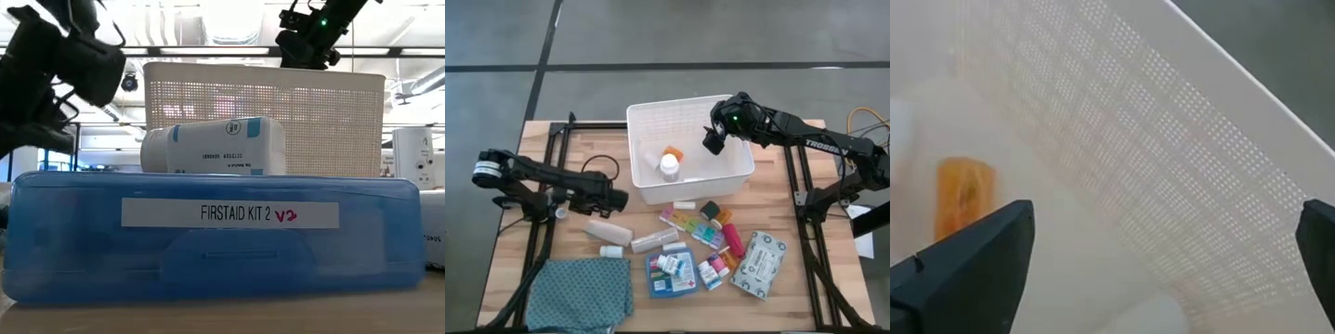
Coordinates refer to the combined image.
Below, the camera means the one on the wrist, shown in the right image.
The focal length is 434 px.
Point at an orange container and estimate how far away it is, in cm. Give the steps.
Pixel: (962, 195)
Endpoints: (935, 199), (995, 199)
Size in the image = 995 - 935 = 60 px
True size ~ 4.3 cm
Depth = focal length * true size / size in the image = 434 * 4.3 / 60 = 31.1 cm
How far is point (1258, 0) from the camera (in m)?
2.064
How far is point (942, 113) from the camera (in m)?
0.370
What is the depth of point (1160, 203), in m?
0.295
